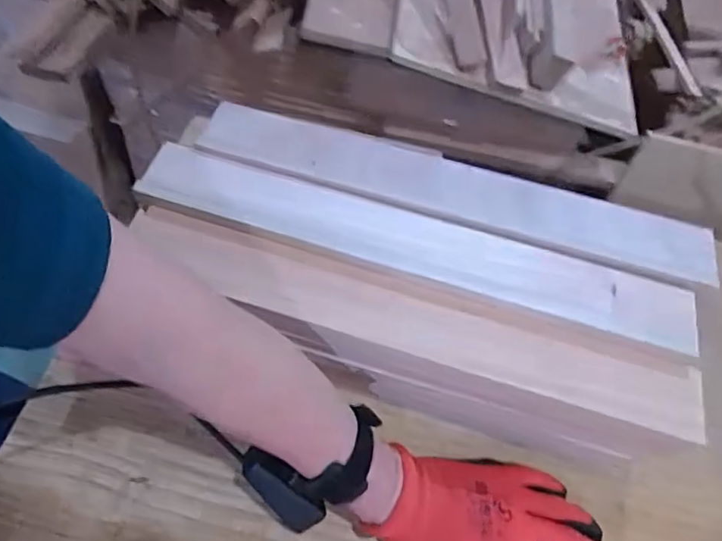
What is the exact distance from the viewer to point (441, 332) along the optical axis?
17.03 inches

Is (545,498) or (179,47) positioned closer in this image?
(545,498)

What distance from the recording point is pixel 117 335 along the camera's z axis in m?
0.277

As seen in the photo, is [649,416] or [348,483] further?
[649,416]

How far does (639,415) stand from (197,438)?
335 mm

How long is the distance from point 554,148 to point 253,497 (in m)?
0.827

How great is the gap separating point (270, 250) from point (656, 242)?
31.1 cm

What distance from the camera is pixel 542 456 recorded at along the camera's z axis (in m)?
0.487

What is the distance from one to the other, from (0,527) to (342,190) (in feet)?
1.211

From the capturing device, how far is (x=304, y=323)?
42.7 cm

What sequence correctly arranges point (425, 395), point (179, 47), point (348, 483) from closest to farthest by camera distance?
point (348, 483), point (425, 395), point (179, 47)

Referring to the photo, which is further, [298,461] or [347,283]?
[347,283]

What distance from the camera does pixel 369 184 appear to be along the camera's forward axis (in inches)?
19.05

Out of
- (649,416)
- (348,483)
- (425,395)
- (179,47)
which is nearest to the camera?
(348,483)

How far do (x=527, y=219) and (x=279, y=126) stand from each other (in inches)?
8.84

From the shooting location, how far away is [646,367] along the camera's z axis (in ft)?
1.452

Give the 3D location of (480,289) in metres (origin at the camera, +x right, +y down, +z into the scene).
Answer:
(0.091, 0.015, 0.452)

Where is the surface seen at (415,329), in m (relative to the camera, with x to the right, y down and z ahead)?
(0.040, 0.044, 0.431)

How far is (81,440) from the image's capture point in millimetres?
447

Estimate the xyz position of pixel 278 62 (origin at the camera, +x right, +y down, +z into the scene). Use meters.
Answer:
(-0.147, -0.367, 1.020)

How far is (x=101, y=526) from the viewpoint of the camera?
0.415 meters

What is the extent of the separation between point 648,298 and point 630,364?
58 mm

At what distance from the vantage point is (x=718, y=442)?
20.75 inches
